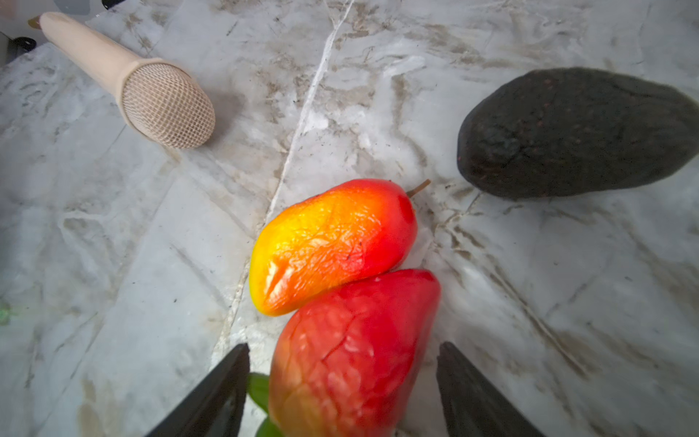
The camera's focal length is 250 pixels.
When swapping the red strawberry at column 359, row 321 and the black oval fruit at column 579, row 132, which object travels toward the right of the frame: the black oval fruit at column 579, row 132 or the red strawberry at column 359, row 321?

the red strawberry

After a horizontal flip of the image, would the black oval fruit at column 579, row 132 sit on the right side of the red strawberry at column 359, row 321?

no

